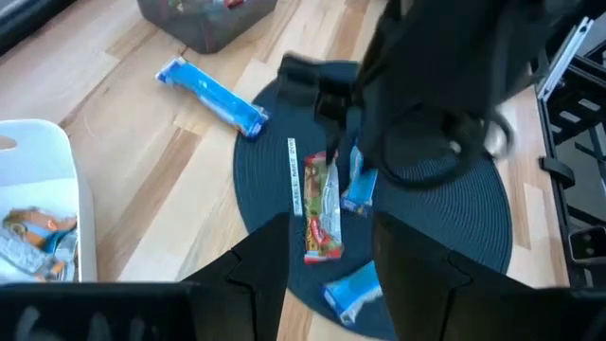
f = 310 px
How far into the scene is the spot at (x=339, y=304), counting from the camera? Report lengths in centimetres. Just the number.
29.6

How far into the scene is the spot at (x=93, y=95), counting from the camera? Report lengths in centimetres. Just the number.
34.0

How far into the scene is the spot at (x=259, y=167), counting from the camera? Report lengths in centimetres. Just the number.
35.4

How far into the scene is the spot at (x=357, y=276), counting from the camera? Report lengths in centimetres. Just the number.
31.3

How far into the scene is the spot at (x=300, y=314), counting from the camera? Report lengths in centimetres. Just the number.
29.3

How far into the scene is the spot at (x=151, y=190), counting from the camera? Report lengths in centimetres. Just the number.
30.9

